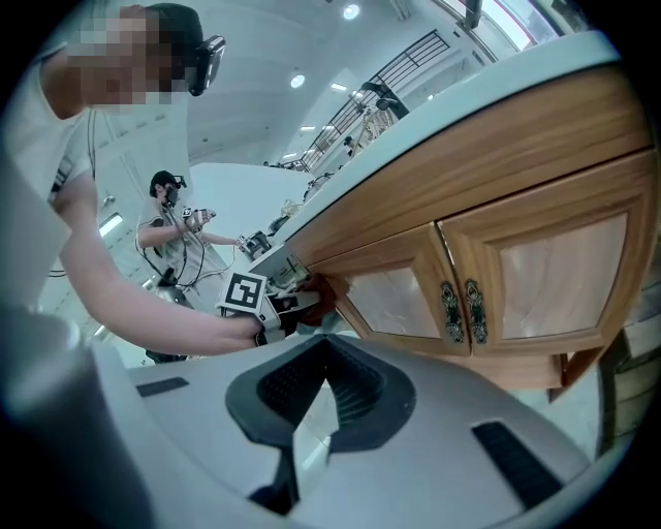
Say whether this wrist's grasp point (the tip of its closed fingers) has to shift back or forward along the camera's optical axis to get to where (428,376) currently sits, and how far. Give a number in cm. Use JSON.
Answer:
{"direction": "back", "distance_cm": 5.6}

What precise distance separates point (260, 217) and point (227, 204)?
89.7 centimetres

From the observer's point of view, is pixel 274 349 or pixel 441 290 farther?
pixel 441 290

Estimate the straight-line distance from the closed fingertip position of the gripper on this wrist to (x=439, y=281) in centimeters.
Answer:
16.0

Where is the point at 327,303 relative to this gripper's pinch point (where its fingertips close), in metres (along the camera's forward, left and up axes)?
(0.229, -0.006, -0.040)

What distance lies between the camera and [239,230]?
3.307 meters

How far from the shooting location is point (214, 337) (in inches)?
7.86

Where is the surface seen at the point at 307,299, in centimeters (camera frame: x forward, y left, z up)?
(29.8, 4.1, -7.5)

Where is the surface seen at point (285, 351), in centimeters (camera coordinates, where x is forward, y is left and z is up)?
(7.7, 2.3, -5.0)

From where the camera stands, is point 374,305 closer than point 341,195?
No

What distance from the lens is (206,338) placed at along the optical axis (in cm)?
19.3

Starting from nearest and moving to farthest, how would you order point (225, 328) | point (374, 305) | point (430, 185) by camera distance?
point (430, 185) < point (225, 328) < point (374, 305)

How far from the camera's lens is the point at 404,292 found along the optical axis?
0.219 metres

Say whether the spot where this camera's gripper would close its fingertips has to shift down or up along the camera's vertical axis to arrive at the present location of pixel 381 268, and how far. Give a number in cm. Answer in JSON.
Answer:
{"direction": "up", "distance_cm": 4.3}

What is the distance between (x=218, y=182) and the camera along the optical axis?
3.288 meters

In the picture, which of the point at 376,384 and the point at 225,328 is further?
the point at 225,328

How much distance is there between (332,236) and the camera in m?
0.237

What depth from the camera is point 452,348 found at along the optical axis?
0.214 metres

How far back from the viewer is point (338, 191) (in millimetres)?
182

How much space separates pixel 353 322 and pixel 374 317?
7.7 centimetres

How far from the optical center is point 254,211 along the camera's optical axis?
3.634 m

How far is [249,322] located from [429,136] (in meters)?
0.318

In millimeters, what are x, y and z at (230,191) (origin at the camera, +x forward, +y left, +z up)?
(3435, 2497, 1775)

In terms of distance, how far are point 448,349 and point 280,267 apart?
3.443 feet

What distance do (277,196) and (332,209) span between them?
4.499m

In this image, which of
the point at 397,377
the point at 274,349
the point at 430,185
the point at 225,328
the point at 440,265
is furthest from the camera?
the point at 225,328

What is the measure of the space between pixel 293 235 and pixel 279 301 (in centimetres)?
12.7
